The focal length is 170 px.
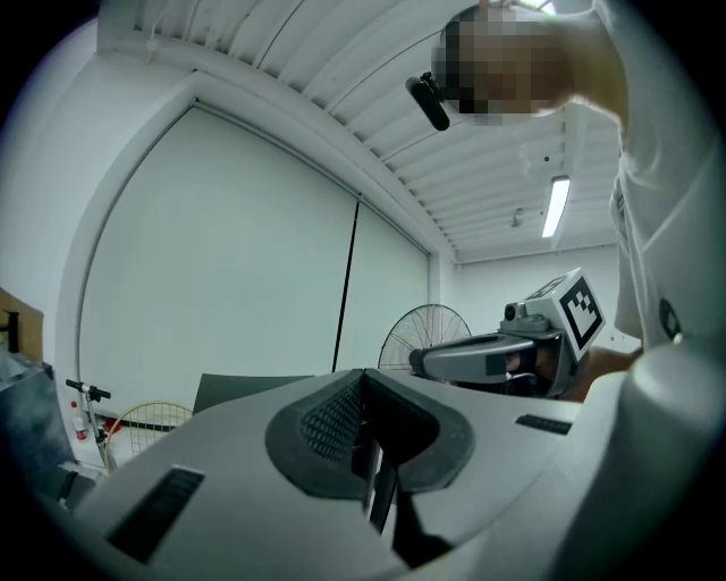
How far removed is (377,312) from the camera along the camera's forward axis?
5.915 ft

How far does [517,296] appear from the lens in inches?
101.14

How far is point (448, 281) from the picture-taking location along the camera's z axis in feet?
10.147

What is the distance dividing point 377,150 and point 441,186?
926 mm

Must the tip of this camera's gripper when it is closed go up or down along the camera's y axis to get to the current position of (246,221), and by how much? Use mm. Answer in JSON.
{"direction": "up", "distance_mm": 496}

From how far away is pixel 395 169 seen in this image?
5.609 ft

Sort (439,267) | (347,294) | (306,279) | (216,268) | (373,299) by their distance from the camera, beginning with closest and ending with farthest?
(216,268), (306,279), (347,294), (373,299), (439,267)

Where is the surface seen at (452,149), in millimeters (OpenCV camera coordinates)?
(890, -1405, 1314)

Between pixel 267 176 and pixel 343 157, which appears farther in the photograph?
pixel 343 157

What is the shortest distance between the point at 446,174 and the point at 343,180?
1.186 meters

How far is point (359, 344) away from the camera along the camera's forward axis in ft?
5.197

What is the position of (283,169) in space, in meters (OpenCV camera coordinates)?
(-0.642, -0.962, 1.136)

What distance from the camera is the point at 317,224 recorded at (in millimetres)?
1356

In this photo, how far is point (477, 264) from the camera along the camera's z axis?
10.656 ft

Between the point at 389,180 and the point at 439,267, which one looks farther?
the point at 439,267

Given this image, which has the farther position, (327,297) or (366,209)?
(366,209)

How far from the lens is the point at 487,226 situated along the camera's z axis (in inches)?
93.49

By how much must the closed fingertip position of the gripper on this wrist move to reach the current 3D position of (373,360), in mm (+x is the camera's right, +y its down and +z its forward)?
(104, 693, 1602)

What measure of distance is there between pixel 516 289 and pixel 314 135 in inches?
151.58

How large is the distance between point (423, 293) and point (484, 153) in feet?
6.764

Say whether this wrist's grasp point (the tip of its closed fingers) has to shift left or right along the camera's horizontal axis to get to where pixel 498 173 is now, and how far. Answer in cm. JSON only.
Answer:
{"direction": "right", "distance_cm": 152.3}

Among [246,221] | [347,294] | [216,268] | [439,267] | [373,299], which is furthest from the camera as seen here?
[439,267]

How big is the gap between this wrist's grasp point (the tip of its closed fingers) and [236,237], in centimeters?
119.2

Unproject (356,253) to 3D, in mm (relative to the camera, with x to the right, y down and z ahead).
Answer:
(-62, -351, 1656)

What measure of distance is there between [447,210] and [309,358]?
258.9 centimetres

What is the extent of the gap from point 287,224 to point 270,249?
0.795ft

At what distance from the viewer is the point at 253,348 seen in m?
0.943
